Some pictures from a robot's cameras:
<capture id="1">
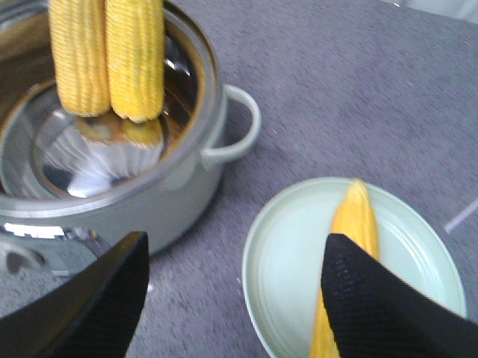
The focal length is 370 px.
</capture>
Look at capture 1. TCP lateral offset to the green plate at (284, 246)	right by 4.7 cm
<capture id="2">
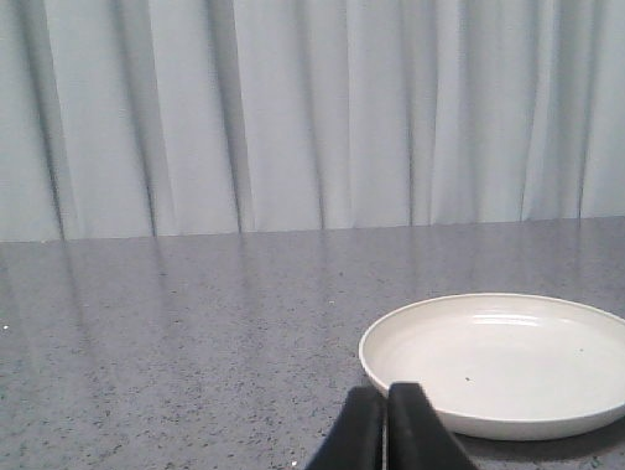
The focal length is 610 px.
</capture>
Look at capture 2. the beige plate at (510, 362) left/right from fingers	right by 9.7 cm
